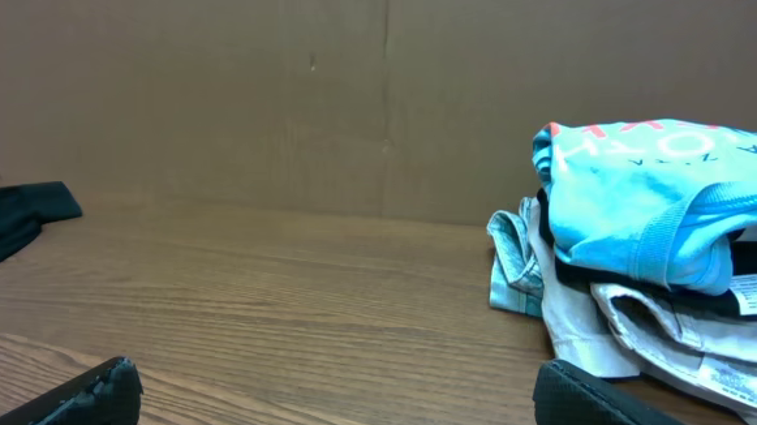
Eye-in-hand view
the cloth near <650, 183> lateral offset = right 227 mm
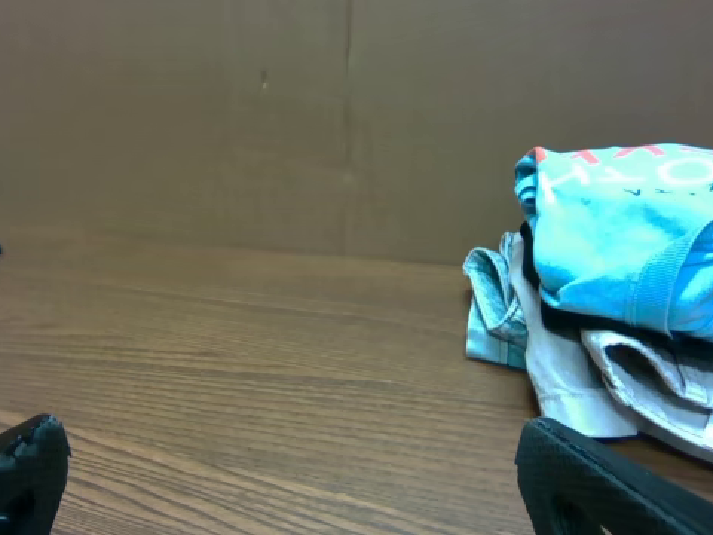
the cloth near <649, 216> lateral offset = right 227 mm
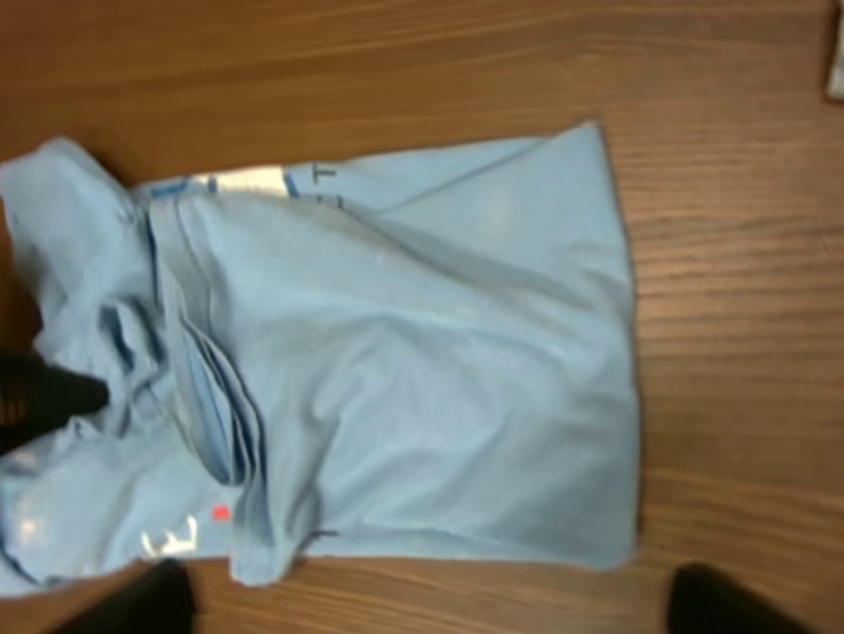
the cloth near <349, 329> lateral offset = left 46 mm
